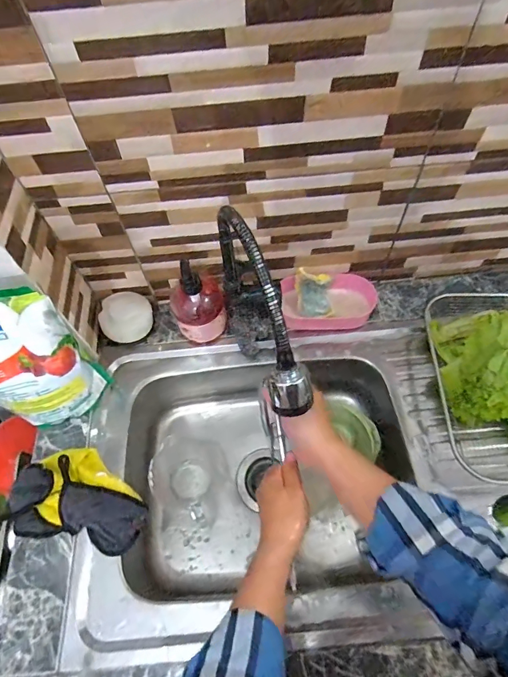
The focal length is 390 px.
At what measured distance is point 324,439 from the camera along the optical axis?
0.436m

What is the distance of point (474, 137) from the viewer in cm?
46.7

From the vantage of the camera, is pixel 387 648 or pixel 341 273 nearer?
pixel 387 648

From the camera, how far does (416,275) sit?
70.1 centimetres

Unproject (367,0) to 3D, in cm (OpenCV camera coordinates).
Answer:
(10.0, -29.8, 34.7)

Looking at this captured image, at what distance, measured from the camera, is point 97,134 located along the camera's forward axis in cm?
43.4

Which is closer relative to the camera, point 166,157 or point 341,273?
point 166,157

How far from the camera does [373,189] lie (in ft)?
1.736

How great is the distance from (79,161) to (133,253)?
16.2cm

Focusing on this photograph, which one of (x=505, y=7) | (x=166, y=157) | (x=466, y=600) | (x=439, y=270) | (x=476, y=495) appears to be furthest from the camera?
(x=439, y=270)

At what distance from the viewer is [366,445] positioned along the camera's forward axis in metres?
0.631

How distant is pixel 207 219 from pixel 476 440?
1.682ft

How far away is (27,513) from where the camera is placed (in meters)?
0.539

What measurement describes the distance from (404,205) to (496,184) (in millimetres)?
124

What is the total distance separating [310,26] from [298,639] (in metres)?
0.651

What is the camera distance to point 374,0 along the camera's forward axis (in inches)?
13.68

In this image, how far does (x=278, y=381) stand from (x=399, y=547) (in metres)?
0.190

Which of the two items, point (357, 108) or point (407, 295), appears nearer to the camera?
point (357, 108)

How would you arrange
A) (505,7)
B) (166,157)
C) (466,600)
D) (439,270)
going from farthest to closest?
(439,270)
(166,157)
(505,7)
(466,600)

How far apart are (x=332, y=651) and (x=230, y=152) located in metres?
0.598

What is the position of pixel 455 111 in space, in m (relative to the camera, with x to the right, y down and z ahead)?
(0.226, -0.254, 0.441)

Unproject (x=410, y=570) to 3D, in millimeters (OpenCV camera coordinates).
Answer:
(139, 207, 351)

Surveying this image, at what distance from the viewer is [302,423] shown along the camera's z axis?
444 mm
